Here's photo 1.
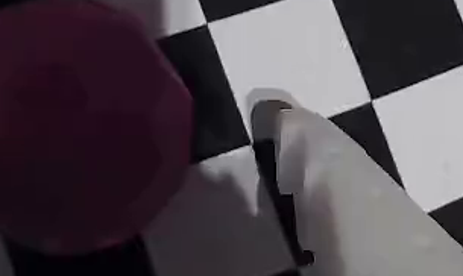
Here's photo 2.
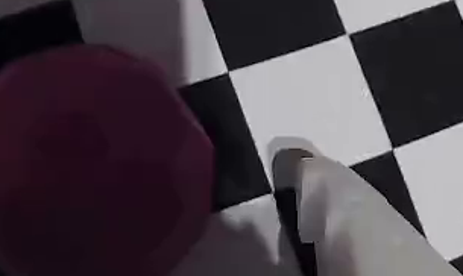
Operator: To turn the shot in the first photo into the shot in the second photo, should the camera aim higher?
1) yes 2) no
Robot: 1
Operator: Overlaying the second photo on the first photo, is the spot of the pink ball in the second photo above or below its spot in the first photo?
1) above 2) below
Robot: 2
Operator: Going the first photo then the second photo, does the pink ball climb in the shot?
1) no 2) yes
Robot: 1
